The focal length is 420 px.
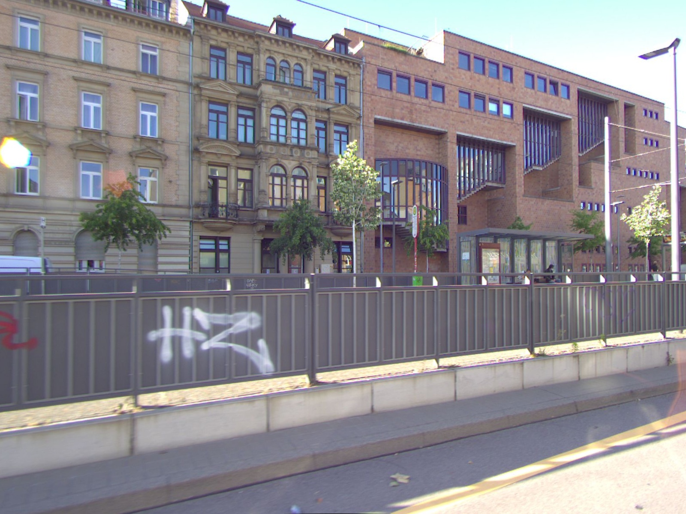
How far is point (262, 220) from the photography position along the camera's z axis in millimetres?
27041

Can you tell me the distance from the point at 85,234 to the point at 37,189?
3.15 metres

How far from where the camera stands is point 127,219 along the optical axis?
21.0 meters

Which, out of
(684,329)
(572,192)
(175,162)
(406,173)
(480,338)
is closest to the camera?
(480,338)

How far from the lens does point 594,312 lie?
5.72 m

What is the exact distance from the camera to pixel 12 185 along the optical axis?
22.3m

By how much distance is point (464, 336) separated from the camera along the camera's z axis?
4.60m

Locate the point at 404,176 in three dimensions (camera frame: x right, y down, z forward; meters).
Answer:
(4.73, -6.00, 32.70)

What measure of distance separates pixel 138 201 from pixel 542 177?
4253 cm

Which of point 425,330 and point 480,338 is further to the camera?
point 480,338

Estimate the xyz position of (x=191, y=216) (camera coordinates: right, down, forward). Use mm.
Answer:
(-9302, -2386, 25905)

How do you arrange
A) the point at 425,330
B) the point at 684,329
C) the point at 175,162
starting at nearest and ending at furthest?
the point at 425,330, the point at 684,329, the point at 175,162

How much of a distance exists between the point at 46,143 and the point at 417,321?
25.8 m

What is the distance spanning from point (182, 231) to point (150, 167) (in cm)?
412

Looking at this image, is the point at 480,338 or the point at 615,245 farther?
the point at 615,245

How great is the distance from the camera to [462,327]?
4.58m

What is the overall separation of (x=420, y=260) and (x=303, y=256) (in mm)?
11261

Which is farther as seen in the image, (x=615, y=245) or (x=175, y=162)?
(x=615, y=245)

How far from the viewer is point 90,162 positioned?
2408 cm

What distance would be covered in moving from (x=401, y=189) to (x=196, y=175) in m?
19.0

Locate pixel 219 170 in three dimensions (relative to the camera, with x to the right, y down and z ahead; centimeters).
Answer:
(-897, -602, 3065)

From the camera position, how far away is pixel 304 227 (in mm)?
25473

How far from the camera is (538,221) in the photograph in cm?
4176
